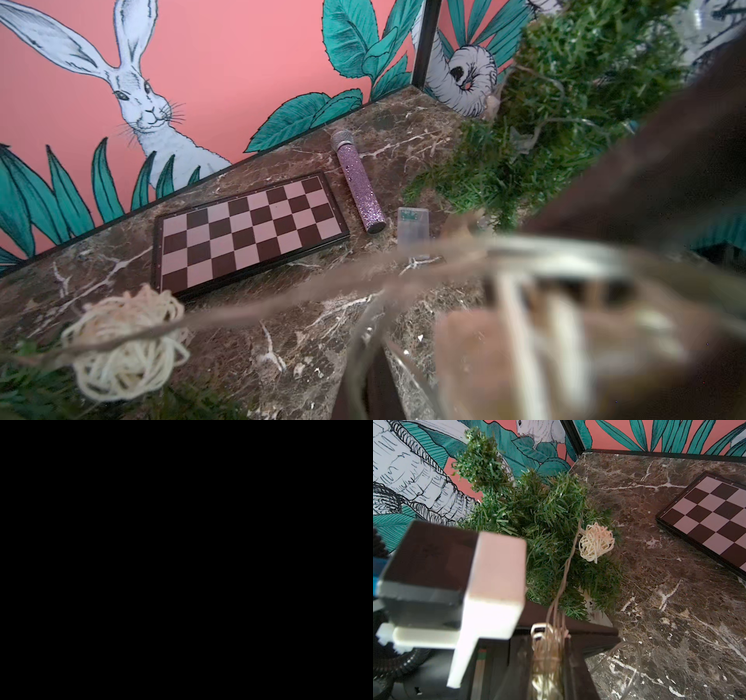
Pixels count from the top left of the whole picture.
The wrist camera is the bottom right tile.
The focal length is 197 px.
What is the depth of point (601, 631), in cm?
14.3
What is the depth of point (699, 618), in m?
0.34
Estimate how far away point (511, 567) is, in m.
0.07
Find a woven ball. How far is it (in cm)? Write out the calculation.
Location: (596, 541)
Opposite edges: (579, 554), (607, 528)
Size in pixels = sqrt((607 - 579)**2 + (554 - 528)**2) = 38 px
Physical size ~ 3.7 cm
Depth = focal length * physical size / size in pixels = 197 * 3.7 / 38 = 19.2 cm
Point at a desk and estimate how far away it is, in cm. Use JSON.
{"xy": [693, 632], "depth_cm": 34.0}
